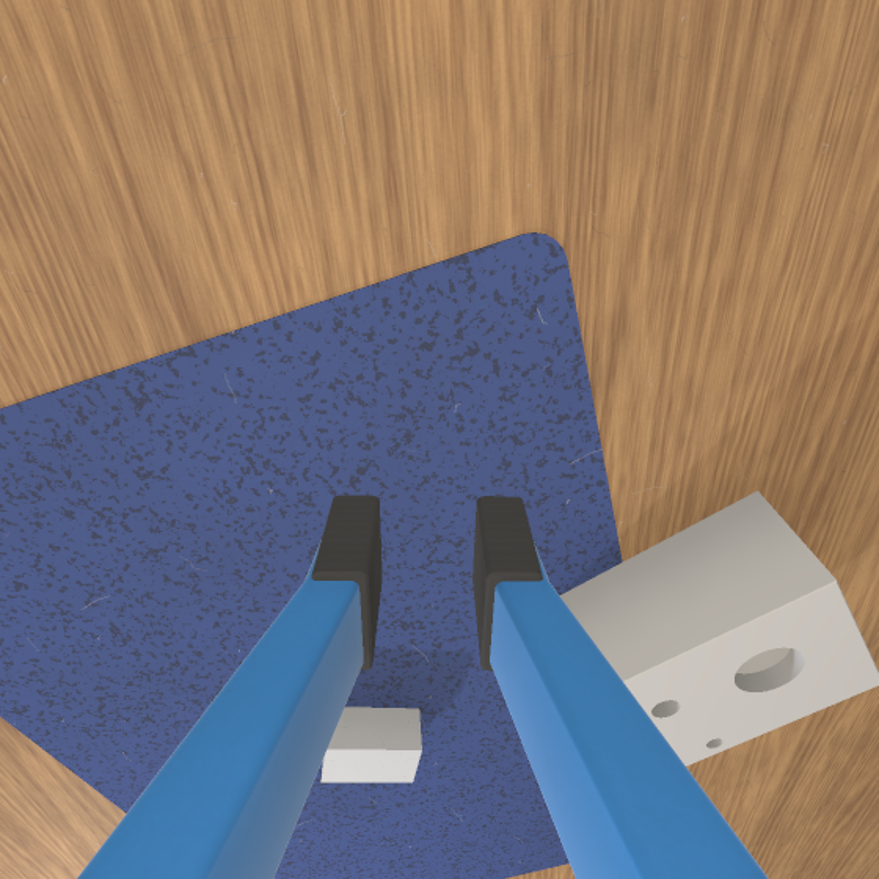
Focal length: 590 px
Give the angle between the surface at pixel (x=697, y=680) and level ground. 0°
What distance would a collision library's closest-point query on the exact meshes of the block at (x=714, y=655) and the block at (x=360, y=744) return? 9 cm
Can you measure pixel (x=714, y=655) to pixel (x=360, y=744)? 16 cm
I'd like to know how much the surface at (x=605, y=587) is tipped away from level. 90°
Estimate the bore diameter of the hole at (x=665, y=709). 1 cm
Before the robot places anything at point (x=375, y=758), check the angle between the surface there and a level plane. 0°
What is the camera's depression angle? 57°
